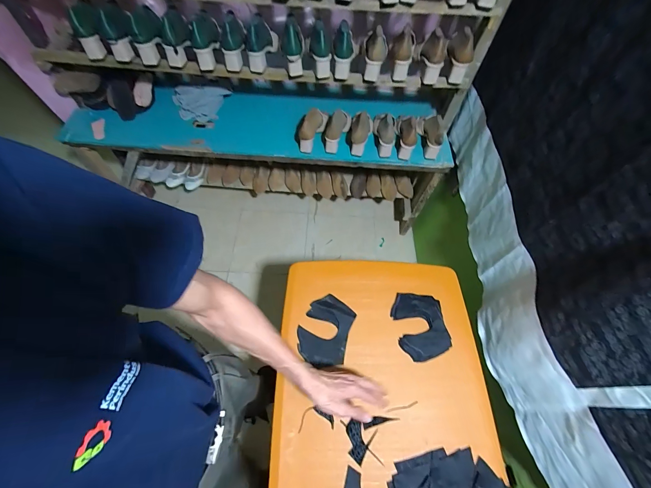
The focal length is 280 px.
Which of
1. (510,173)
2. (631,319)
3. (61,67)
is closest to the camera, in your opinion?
(631,319)

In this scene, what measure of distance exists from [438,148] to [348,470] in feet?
3.50

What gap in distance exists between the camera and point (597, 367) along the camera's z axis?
19.68 inches

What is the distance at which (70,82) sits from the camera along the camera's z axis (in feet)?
3.63

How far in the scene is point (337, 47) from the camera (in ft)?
3.40

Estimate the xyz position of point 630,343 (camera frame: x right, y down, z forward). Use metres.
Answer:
(0.483, 0.157, 0.447)

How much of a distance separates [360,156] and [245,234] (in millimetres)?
803

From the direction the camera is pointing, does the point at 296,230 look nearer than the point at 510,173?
No

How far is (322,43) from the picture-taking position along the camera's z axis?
88.1 centimetres

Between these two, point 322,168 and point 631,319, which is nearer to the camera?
point 631,319

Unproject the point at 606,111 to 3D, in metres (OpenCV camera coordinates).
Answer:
(0.537, -0.253, 0.541)

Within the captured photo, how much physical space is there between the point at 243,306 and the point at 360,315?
0.38 m

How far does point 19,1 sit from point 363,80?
1.14m

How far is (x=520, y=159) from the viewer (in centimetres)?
77.9

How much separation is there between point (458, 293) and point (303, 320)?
0.42m

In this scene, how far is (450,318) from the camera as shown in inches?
28.82

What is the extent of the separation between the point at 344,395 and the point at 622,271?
513 millimetres

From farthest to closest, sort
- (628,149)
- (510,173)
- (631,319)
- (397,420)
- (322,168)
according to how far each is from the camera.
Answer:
(322,168)
(510,173)
(397,420)
(628,149)
(631,319)

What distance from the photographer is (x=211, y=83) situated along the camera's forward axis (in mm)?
1197

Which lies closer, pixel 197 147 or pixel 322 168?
pixel 197 147

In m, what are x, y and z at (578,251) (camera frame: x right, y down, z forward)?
(0.507, 0.015, 0.566)

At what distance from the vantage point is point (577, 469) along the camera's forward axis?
1.889 ft

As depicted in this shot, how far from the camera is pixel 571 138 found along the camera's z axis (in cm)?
61.0
